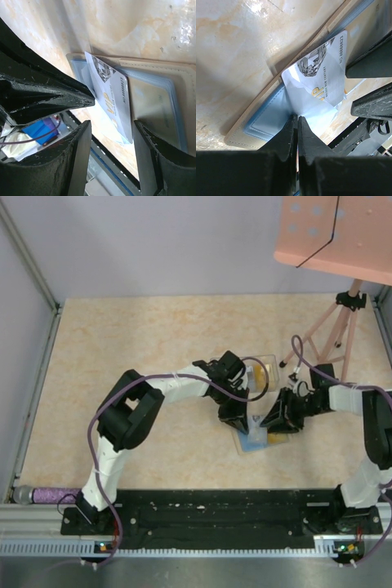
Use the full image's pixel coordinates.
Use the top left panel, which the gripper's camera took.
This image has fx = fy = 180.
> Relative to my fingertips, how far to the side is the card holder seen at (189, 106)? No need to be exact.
Right 4 cm.
